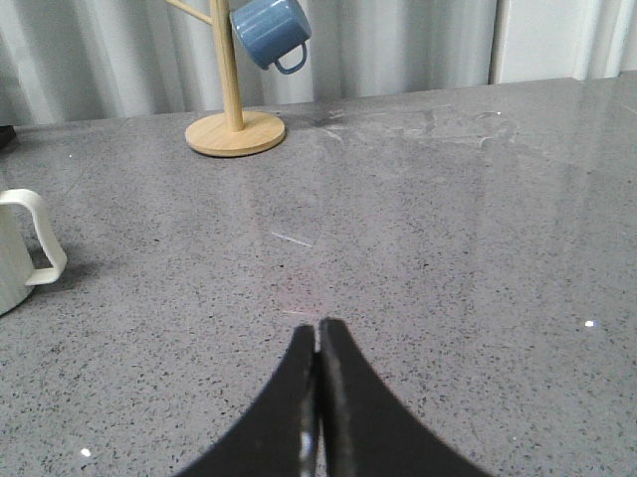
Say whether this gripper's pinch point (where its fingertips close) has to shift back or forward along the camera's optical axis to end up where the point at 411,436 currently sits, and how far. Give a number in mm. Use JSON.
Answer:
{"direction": "back", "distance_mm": 48}

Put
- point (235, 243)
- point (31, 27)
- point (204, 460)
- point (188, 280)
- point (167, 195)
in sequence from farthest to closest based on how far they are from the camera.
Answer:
1. point (31, 27)
2. point (167, 195)
3. point (235, 243)
4. point (188, 280)
5. point (204, 460)

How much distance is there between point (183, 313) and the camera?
352 millimetres

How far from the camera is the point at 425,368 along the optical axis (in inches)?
11.64

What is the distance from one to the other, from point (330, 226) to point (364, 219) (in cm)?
3.3

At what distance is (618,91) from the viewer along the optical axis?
687 millimetres

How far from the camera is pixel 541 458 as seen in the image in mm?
244

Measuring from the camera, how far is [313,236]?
42.7 centimetres

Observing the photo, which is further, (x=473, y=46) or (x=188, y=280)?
(x=473, y=46)

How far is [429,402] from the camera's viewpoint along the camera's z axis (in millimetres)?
275

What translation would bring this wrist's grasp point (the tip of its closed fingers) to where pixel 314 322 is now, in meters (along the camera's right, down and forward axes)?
(-0.004, 0.033, 0.217)

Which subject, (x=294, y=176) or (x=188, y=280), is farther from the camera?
(x=294, y=176)

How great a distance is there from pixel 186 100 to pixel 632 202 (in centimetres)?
59.7

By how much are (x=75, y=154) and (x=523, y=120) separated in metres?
0.564

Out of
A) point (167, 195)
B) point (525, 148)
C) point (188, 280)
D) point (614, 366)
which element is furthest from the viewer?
point (525, 148)

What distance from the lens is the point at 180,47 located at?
0.709 m

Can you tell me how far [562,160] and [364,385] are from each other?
20.14 inches

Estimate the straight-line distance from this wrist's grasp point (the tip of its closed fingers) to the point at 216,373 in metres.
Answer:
0.205

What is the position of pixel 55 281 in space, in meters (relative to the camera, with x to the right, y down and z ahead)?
(-0.208, 0.044, 0.394)

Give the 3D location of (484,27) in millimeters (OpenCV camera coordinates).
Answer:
(244, -289, 714)

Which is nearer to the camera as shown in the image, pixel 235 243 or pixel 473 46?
pixel 235 243

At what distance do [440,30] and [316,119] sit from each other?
237 mm

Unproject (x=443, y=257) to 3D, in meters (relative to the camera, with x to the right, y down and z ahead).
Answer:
(0.101, 0.024, 0.387)

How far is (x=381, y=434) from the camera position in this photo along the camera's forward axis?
0.228ft

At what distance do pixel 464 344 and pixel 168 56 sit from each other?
1.981 feet

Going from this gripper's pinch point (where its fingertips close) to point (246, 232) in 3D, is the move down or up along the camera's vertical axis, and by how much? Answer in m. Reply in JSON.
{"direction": "up", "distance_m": 0.028}

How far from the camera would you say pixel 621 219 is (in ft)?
1.369
